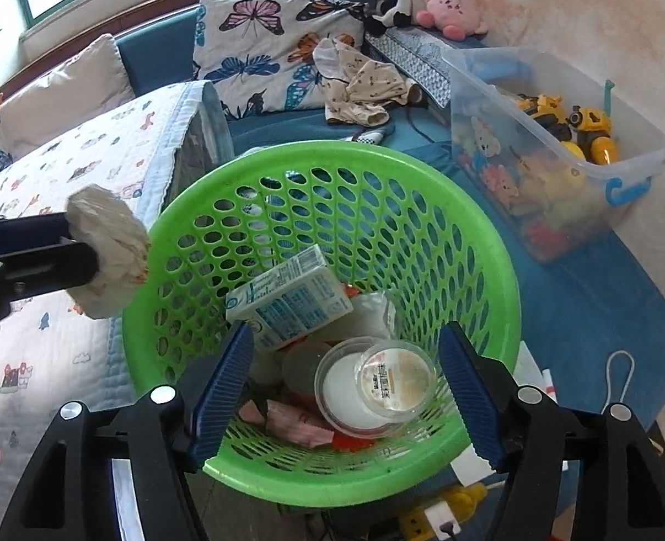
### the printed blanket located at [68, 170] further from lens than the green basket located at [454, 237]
Yes.

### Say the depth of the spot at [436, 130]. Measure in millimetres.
812

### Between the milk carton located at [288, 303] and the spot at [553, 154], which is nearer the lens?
milk carton located at [288, 303]

